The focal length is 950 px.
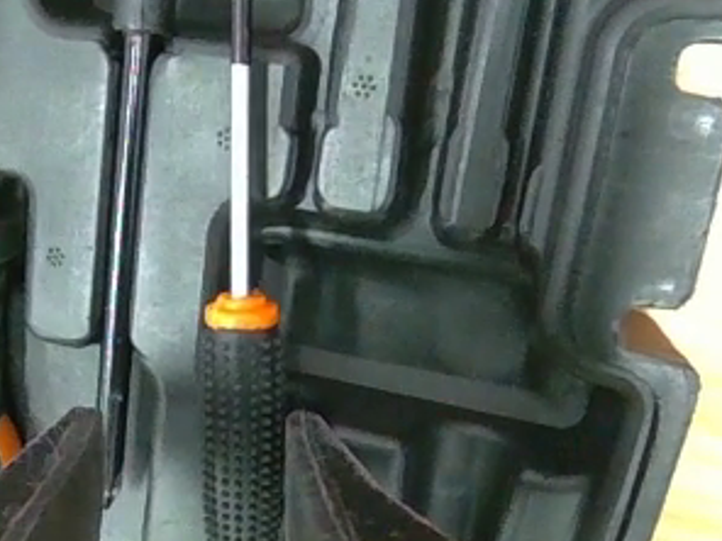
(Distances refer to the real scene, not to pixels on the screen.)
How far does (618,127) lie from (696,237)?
0.02 metres

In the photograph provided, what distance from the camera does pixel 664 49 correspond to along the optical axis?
0.12m

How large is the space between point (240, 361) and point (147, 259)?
24mm

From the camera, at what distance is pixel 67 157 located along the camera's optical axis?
147mm

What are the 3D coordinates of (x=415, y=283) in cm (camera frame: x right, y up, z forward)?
(0.8, -0.2, 15.4)

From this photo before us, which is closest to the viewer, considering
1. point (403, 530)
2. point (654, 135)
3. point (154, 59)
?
point (403, 530)

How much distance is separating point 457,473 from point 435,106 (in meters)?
0.06

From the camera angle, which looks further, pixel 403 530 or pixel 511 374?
pixel 511 374

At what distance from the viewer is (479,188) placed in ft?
0.44

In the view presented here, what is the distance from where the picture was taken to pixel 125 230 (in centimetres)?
14.8

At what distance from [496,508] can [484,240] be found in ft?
0.14

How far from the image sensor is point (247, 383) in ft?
0.46

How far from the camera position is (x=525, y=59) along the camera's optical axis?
13.1 centimetres

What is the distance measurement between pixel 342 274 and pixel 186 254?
26mm

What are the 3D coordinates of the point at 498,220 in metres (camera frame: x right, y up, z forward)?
(0.019, 0.007, 0.137)

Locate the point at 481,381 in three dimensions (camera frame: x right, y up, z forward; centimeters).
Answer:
(1.9, -1.8, 15.6)

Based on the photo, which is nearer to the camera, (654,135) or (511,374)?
(654,135)

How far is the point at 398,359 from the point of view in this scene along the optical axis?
158 mm

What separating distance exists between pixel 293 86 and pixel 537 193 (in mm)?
37

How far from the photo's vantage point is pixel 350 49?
0.14 metres

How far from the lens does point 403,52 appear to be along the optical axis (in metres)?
0.13

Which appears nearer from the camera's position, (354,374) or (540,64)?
(540,64)

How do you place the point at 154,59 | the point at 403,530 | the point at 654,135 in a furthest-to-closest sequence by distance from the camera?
the point at 154,59
the point at 654,135
the point at 403,530
